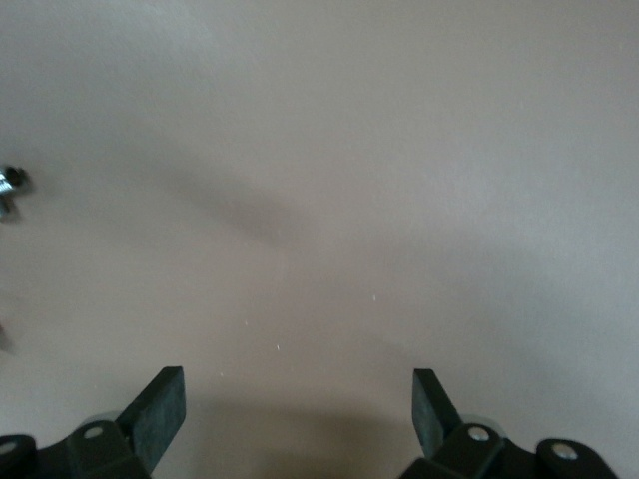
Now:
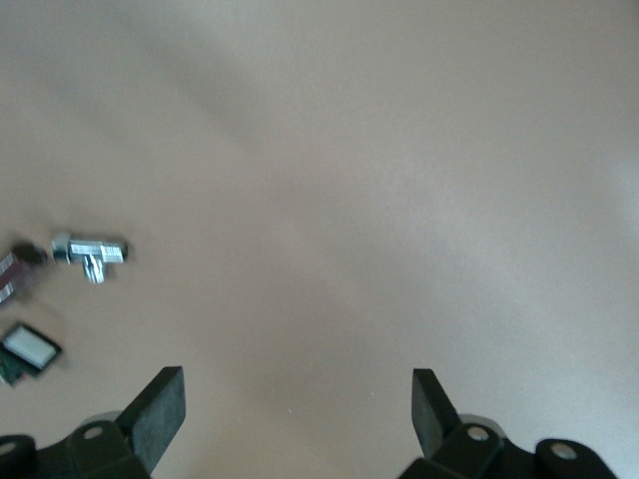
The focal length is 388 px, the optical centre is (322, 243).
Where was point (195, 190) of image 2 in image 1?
[65, 77]
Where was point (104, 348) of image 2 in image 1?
[39, 313]
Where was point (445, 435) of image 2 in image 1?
on the gripper
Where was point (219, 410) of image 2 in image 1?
[191, 366]
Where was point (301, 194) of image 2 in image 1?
[183, 41]
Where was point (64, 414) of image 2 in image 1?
[26, 410]
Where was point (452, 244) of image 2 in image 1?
[398, 48]
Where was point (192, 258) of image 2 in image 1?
[92, 168]
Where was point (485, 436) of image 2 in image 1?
on the gripper
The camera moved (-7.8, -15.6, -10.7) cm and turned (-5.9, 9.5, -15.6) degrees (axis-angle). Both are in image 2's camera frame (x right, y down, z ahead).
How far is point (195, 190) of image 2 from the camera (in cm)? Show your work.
Match in image 1: (65, 77)
Lens distortion: small
Corrected for the turn = (65, 77) rotated by (5.9, -9.5, 15.6) degrees = (14, -86)
Disparity in y = -86 - 190 = -276 px
Pixels from centre = -86 - 243 = -329 px
Depth = (focal length * move down - pixels from centre * move ahead) / disparity = (388 * (-15.6) - (-329) * (-10.7)) / (-276) = (-6052.8 - 3520.3) / (-276) = -9573.1 / (-276) = 34.7 cm
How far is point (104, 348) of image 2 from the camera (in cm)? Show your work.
Match in image 1: (39, 313)
Lens distortion: small
Corrected for the turn = (39, 313) rotated by (5.9, -9.5, 15.6) degrees = (-77, 181)
Disparity in x = -77 - 104 = -181 px
Pixels from centre = -77 - 322 = -399 px
Depth = (focal length * move right - pixels from centre * move ahead) / disparity = (388 * (-7.8) - (-399) * (-10.7)) / (-181) = (-3026.4 - 4269.3) / (-181) = -7295.7 / (-181) = 40.3 cm
